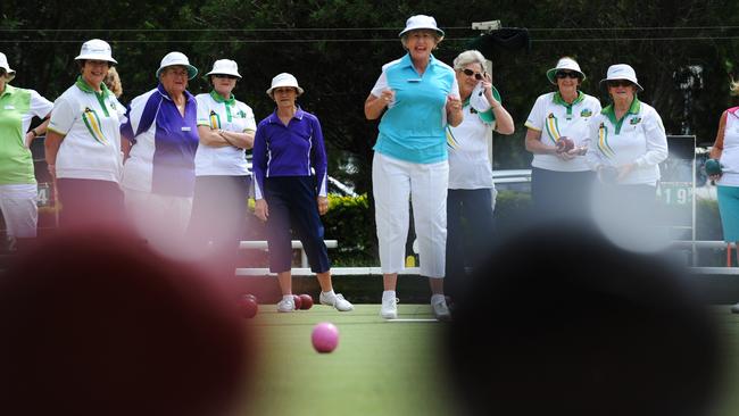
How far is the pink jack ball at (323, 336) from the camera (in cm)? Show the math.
Edge pixels: (325, 322), (325, 353)
Actual span ≈ 15.9 cm
Apparent span = 353 − 322 = 31 px
Focal length ≈ 2820 px
Distance = focal length × actual span ÷ apparent span = 2820 × 15.9 ÷ 31 = 1446.4 cm
